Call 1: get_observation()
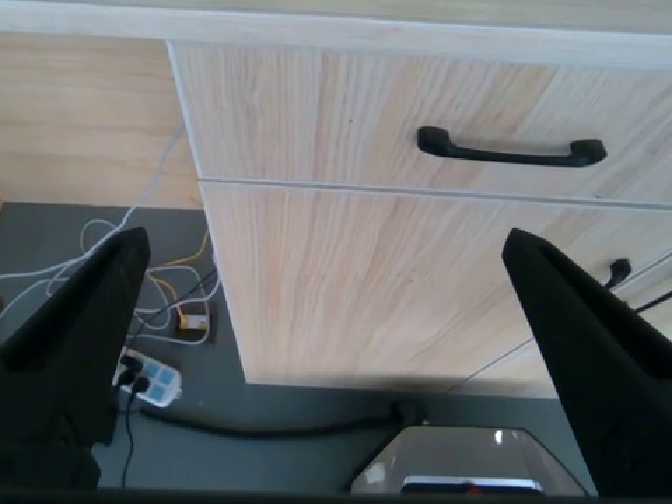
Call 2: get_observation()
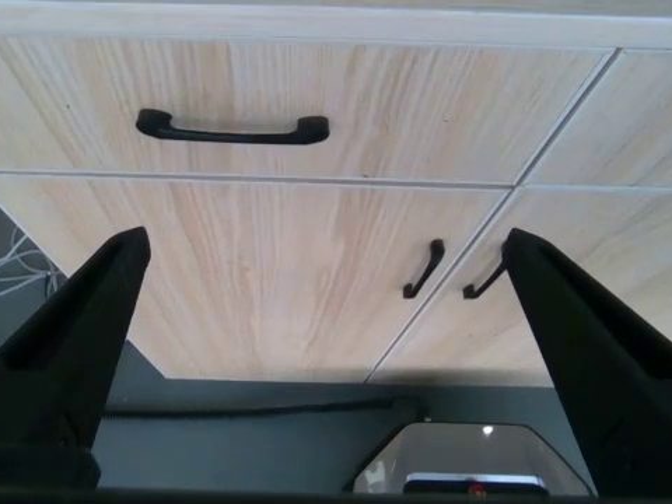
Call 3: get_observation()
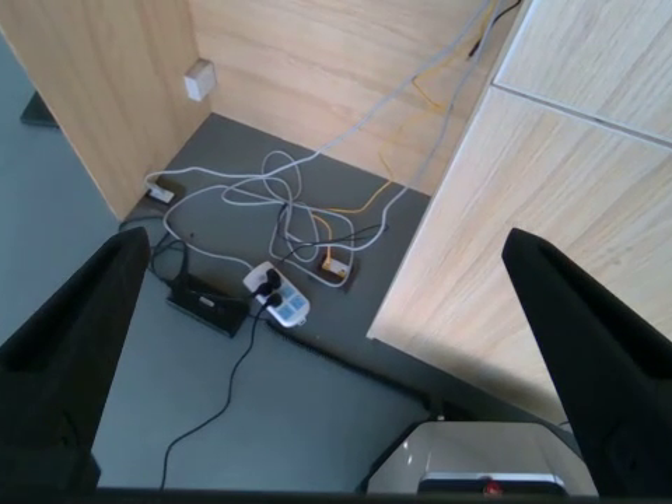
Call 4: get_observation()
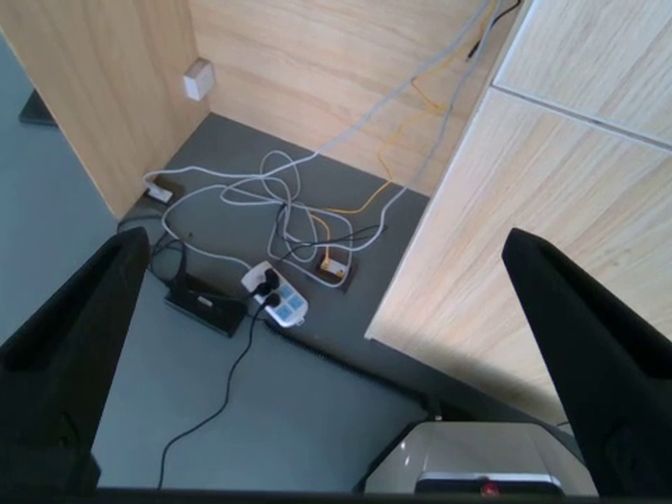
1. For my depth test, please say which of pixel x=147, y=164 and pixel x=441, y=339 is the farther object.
pixel x=147, y=164
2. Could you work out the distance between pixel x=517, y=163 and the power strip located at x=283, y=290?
0.682 m
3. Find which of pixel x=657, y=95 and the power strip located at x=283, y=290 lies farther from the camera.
the power strip located at x=283, y=290
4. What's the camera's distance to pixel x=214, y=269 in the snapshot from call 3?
1.111 m
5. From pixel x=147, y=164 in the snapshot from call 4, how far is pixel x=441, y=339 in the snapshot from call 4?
0.827 m
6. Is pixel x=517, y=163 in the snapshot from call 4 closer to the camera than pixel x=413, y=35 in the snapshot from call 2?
no
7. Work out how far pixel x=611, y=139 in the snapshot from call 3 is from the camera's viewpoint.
0.448 m
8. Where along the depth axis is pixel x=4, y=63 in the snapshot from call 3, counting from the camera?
1.388 m
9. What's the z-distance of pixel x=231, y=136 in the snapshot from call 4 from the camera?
1.294 m
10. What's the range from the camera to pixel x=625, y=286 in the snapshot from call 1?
0.544 m
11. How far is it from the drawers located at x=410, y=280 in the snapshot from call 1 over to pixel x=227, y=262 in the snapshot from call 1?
0.204 m
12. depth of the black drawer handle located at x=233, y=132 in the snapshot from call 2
0.326 m
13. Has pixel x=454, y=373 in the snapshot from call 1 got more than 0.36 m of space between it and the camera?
yes
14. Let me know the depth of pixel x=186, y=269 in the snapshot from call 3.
1.104 m
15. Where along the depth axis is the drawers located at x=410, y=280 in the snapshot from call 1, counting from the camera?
0.535 m
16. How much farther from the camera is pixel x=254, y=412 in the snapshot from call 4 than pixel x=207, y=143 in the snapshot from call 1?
0.651 m
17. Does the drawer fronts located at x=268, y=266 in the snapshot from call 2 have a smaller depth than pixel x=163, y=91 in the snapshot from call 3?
yes
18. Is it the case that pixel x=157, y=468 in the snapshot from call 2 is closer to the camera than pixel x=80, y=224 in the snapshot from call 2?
no
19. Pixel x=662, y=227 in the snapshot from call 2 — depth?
0.470 m
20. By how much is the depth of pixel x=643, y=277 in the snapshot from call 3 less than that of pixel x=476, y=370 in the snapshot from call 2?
0.360 m
